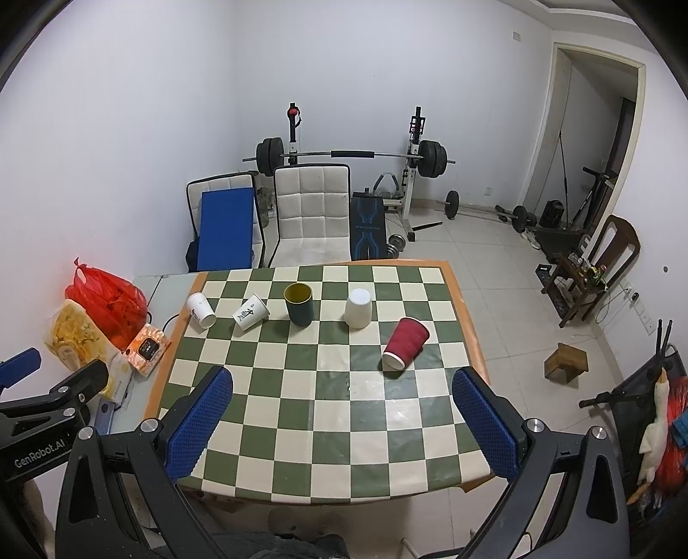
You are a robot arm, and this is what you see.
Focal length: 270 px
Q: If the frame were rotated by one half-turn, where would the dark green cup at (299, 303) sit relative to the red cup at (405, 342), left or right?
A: right
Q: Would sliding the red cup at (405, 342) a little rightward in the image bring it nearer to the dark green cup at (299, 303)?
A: no
